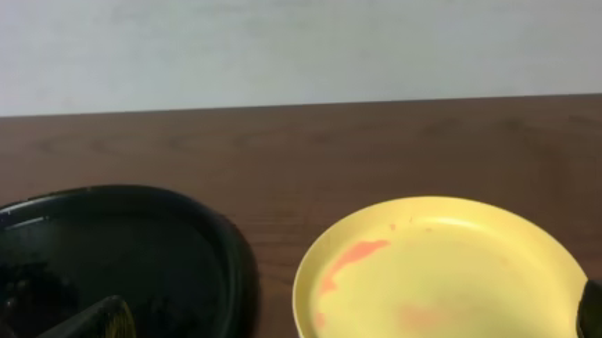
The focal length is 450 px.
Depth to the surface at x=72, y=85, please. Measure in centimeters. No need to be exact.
It's 70 centimeters away.
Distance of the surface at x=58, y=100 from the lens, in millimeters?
That's 718 millimeters.
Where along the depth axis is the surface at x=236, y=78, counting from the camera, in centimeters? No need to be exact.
About 63 centimeters.
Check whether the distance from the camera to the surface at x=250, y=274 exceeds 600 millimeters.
No.
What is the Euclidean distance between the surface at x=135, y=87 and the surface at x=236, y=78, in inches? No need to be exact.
Around 6 inches, point to point.
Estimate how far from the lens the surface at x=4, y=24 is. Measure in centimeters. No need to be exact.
67 centimeters from the camera.
